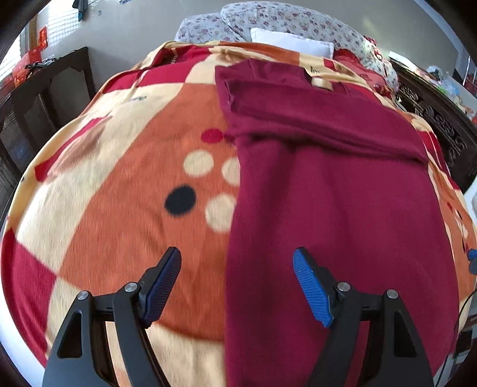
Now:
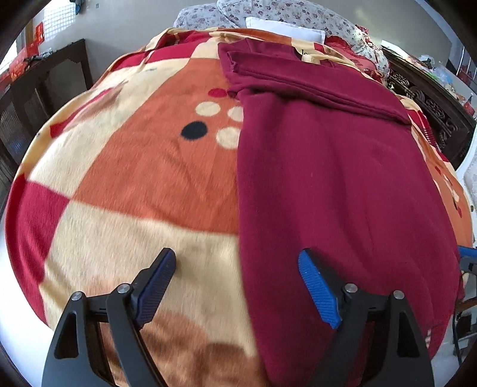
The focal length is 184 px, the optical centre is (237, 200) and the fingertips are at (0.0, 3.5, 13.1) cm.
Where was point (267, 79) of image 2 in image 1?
[270, 120]
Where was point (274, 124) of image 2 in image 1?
[277, 187]
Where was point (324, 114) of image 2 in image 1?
[336, 163]
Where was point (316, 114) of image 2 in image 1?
[327, 165]
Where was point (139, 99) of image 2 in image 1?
[121, 145]
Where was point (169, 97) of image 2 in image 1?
[154, 143]
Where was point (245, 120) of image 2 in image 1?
[242, 184]
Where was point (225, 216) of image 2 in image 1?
[213, 322]
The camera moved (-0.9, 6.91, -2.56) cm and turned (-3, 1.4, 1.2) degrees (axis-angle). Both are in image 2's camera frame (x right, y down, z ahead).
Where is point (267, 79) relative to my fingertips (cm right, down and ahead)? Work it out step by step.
Match in image 1: (270, 120)
Lens distortion: too large to triangulate
Depth ≈ 21.7 cm
Right of the camera ≈ 4.3 cm
Down from the camera ≈ -17.2 cm
From the fingertips = (right, down, depth) − fingertips = (4.3, -17.2, 21.7) − (0.0, 3.5, 13.1) = (4.3, -20.7, 8.6) cm
Between the fingers? no
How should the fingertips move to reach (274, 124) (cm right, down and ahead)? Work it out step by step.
Match in image 1: (277, 187)
Lens distortion: too large to triangulate
Depth ≈ 18.1 cm
Right of the camera ≈ 4.0 cm
Down from the camera ≈ -8.1 cm
From the fingertips = (right, down, depth) − fingertips = (4.0, -8.1, 18.1) − (0.0, 3.5, 13.1) = (4.0, -11.6, 5.0) cm
Between the fingers? no
